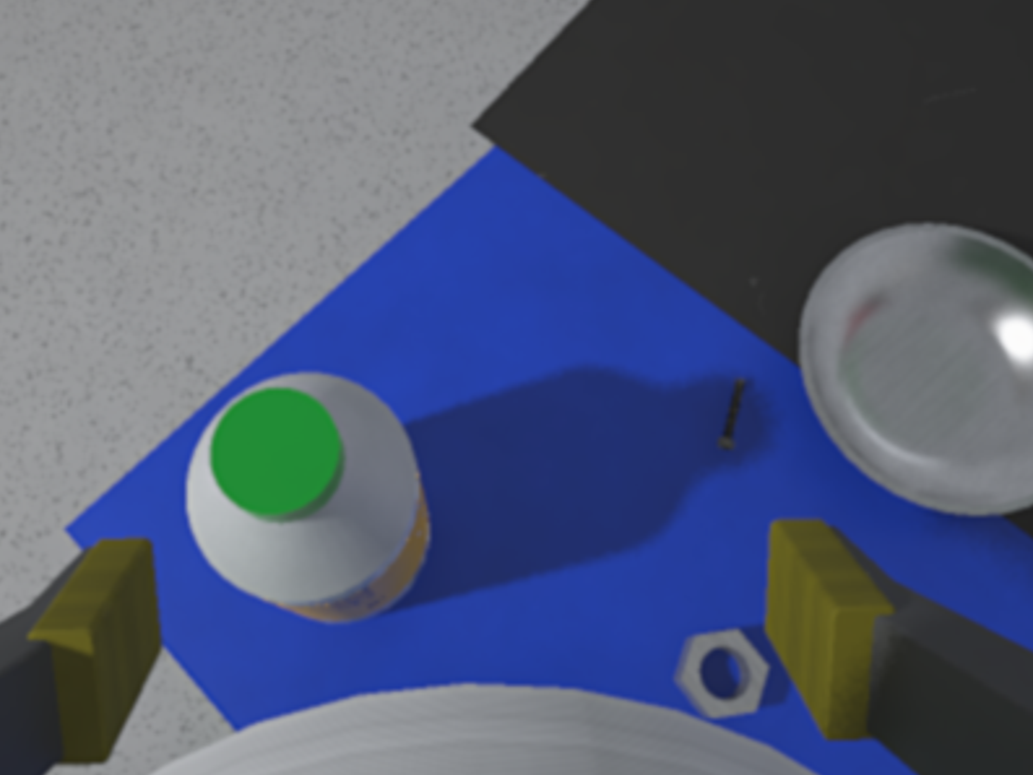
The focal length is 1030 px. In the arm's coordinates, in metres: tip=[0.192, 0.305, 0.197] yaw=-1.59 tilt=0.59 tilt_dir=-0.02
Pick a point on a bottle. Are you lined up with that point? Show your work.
Bottle: pixel (310, 498)
Where the gripper would land: (466, 639)
Error right in the picture ~ -0.035 m
Error up in the picture ~ 0.026 m
Picture right, in the arm's axes = (cos(yaw), sin(yaw)) = (cos(-1.59), sin(-1.59)) = (-0.019, -1.000)
Picture up, in the arm's axes = (-sin(yaw), cos(yaw)) = (1.000, -0.019)
Move = error right * picture right + error up * picture up = -0.035 * (-0.019, -1.000) + 0.026 * (1.000, -0.019) = (0.027, 0.035) m
Goal = tip + move = (0.192, 0.305) + (0.027, 0.035) = (0.219, 0.340) m
Distance to move = sqrt(0.027**2 + 0.035**2) = 0.044 m
Lined up (within 0.02 m)? 0.044 >= 0.02, so no
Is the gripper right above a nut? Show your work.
Nut: pixel (748, 669)
Where the gripper would land: (466, 639)
Error right in the picture ~ 0.093 m
Error up in the picture ~ -0.012 m
Picture right, in the arm's axes = (cos(yaw), sin(yaw)) = (cos(-1.59), sin(-1.59)) = (-0.019, -1.000)
Picture up, in the arm's axes = (-sin(yaw), cos(yaw)) = (1.000, -0.019)
Move = error right * picture right + error up * picture up = 0.093 * (-0.019, -1.000) + (-0.012) * (1.000, -0.019) = (-0.014, -0.093) m
Goal = tip + move = (0.192, 0.305) + (-0.014, -0.093) = (0.178, 0.212) m
Distance to move = sqrt((-0.014)**2 + (-0.093)**2) = 0.094 m
Lined up (within 0.02 m)? 0.094 >= 0.02, so no
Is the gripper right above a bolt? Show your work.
Bolt: pixel (732, 417)
Where the gripper would land: (466, 639)
Error right in the picture ~ 0.101 m
Error up in the picture ~ 0.075 m
Picture right, in the arm's axes = (cos(yaw), sin(yaw)) = (cos(-1.59), sin(-1.59)) = (-0.019, -1.000)
Picture up, in the arm's axes = (-sin(yaw), cos(yaw)) = (1.000, -0.019)
Move = error right * picture right + error up * picture up = 0.101 * (-0.019, -1.000) + 0.075 * (1.000, -0.019) = (0.073, -0.102) m
Goal = tip + move = (0.192, 0.305) + (0.073, -0.102) = (0.265, 0.203) m
Distance to move = sqrt(0.073**2 + (-0.102)**2) = 0.125 m
Lined up (within 0.02 m)? 0.125 >= 0.02, so no
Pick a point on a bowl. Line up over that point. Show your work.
Bowl: pixel (953, 370)
Where the gripper would land: (466, 639)
Error right in the picture ~ 0.185 m
Error up in the picture ~ 0.091 m
Picture right, in the arm's axes = (cos(yaw), sin(yaw)) = (cos(-1.59), sin(-1.59)) = (-0.019, -1.000)
Picture up, in the arm's axes = (-sin(yaw), cos(yaw)) = (1.000, -0.019)
Move = error right * picture right + error up * picture up = 0.185 * (-0.019, -1.000) + 0.091 * (1.000, -0.019) = (0.087, -0.187) m
Goal = tip + move = (0.192, 0.305) + (0.087, -0.187) = (0.279, 0.118) m
Distance to move = sqrt(0.087**2 + (-0.187)**2) = 0.206 m
Lined up before moving (within 0.02 m)? 0.206 >= 0.02, so no
